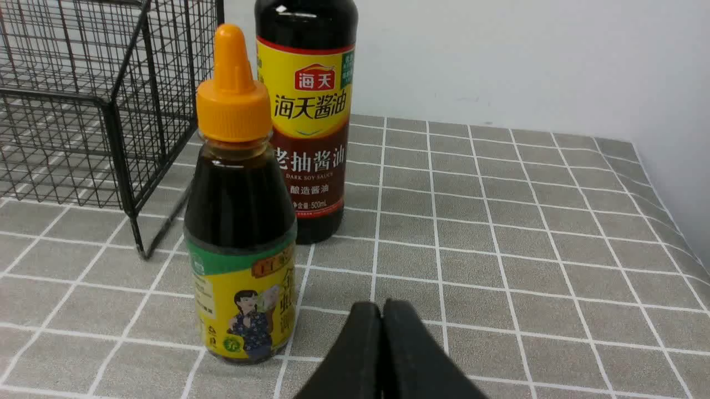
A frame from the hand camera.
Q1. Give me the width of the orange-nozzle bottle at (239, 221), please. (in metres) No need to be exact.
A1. 0.05

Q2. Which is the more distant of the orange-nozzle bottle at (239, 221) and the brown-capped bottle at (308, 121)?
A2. brown-capped bottle

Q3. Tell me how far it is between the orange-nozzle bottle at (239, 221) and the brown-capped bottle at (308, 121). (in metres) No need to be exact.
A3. 0.11

